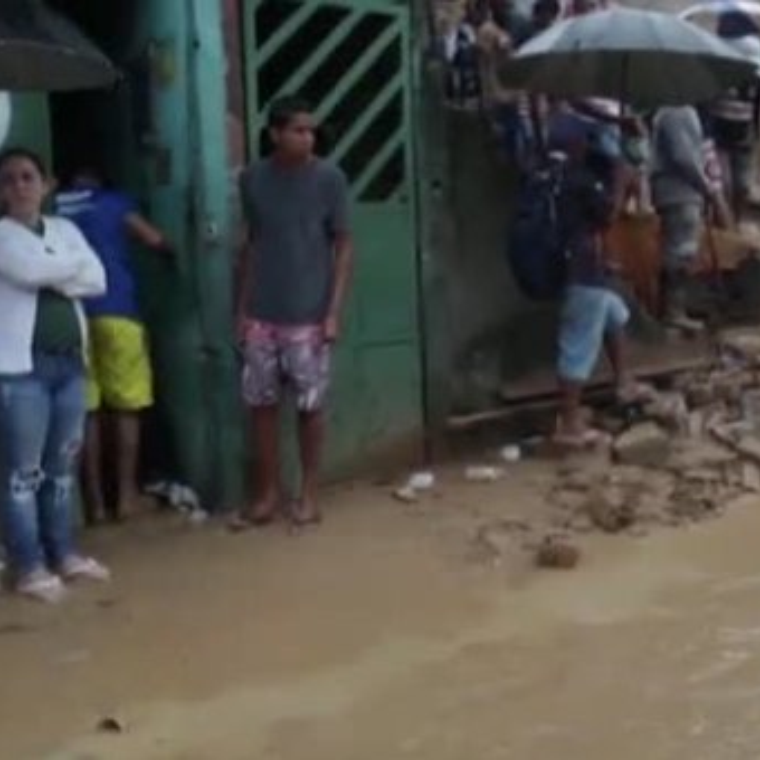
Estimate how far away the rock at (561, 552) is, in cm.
623.0
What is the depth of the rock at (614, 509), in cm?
691.8
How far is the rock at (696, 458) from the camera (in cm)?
783.2
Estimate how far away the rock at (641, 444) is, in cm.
787.1
